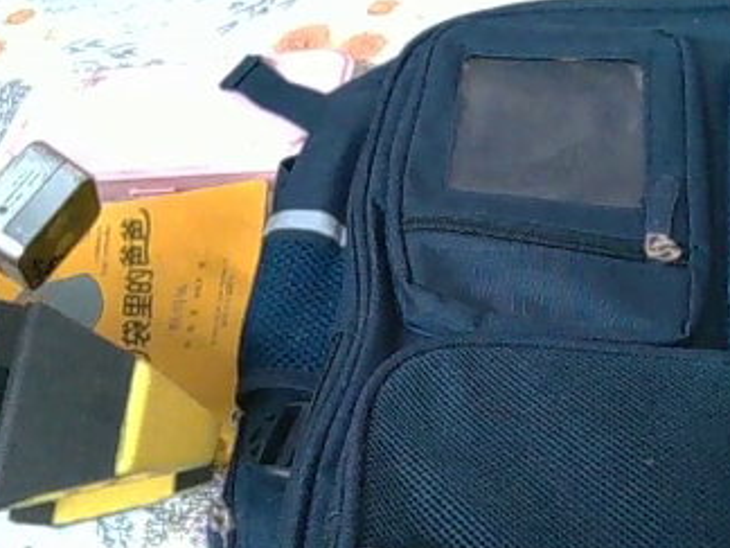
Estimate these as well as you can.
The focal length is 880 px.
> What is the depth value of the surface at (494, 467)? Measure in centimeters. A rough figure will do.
24 cm.
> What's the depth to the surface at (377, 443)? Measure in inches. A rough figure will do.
10 in.
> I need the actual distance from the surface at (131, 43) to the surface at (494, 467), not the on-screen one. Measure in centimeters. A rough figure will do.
46 cm.
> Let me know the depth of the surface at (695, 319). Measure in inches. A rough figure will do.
12 in.
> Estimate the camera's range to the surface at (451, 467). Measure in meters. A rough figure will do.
0.25 m.
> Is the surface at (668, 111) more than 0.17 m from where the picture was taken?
Yes.
